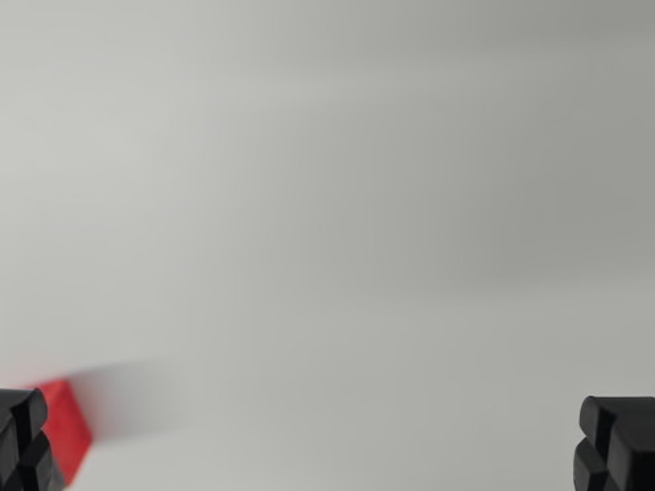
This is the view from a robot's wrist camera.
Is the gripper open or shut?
The gripper is open.

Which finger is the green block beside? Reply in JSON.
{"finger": "left", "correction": "the block is red, not green"}

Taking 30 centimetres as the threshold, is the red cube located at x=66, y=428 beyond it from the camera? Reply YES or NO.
YES

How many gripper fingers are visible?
Two gripper fingers are visible.

